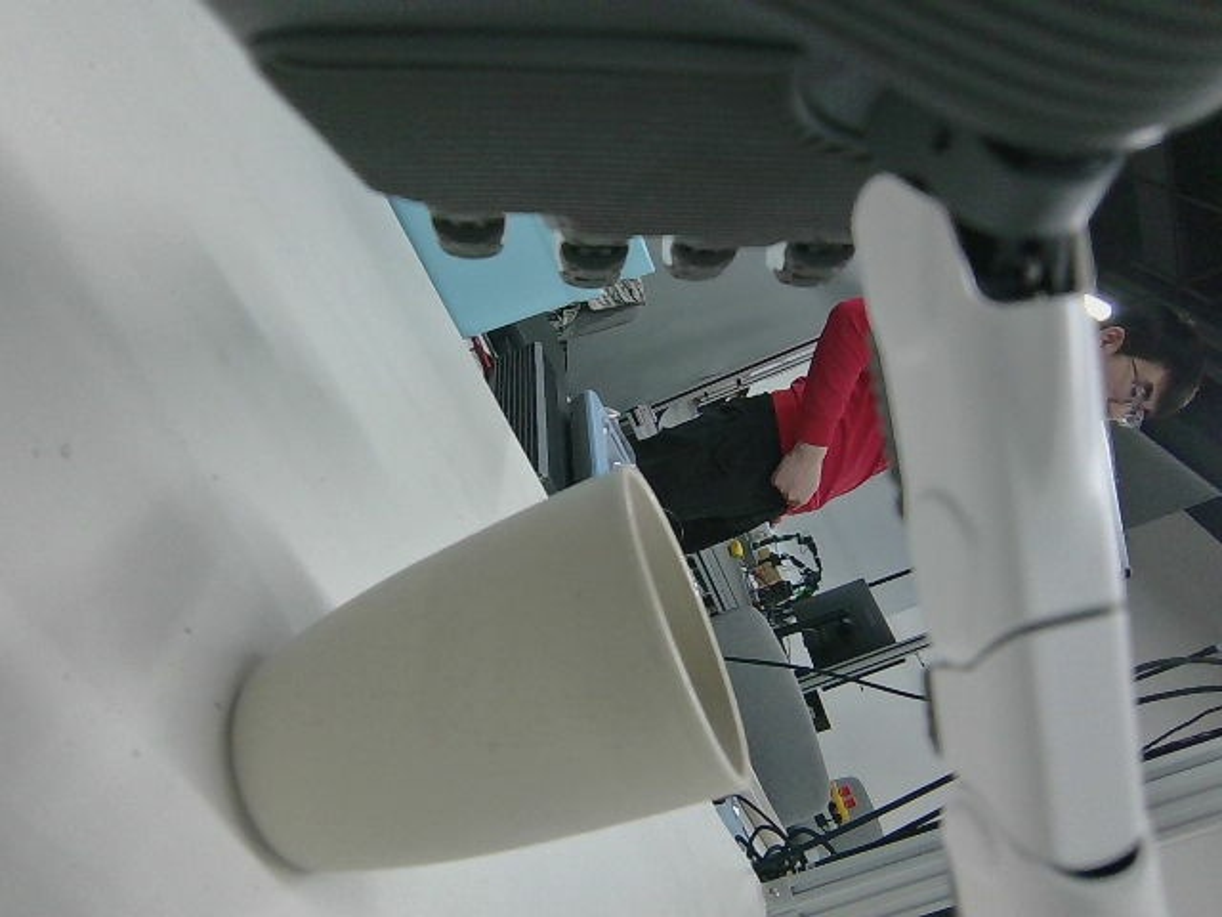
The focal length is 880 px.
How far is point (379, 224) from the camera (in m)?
0.43
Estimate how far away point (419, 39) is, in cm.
7.4
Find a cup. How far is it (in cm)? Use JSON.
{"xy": [497, 698], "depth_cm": 16.1}
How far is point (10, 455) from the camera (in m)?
0.16
